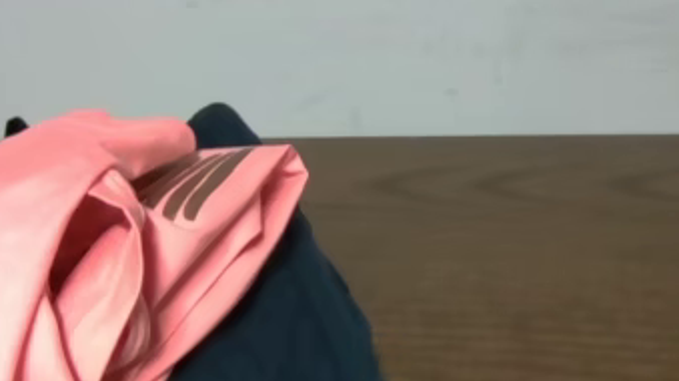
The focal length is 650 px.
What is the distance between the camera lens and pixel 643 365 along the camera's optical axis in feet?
1.07

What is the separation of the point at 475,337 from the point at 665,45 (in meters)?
0.34

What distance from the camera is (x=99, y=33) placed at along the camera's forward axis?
595 millimetres

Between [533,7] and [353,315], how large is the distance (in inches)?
13.90

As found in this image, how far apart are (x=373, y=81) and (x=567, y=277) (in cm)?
26.4

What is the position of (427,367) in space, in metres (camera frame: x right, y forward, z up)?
(0.048, 0.341, -0.095)

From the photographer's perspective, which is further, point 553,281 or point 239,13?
point 239,13

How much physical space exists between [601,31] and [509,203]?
18.0 cm

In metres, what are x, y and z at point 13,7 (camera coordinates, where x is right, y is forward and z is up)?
(-0.272, 0.593, 0.153)

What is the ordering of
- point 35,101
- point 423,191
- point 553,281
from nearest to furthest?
1. point 553,281
2. point 423,191
3. point 35,101

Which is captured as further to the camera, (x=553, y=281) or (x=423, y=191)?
(x=423, y=191)

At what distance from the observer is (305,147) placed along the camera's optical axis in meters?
0.60

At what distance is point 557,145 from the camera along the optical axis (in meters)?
0.57

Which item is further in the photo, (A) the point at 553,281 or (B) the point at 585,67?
(B) the point at 585,67

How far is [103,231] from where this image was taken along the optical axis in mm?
257

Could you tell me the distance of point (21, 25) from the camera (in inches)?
23.58

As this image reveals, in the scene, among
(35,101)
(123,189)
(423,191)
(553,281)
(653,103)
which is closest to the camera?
(123,189)

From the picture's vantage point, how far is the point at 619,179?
0.51m

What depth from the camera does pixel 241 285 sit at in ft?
0.93

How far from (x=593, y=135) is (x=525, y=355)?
12.22 inches

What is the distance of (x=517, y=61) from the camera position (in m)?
0.56

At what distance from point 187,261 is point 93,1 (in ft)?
1.29

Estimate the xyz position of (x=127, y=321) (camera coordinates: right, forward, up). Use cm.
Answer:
(-7.3, 23.4, -4.6)
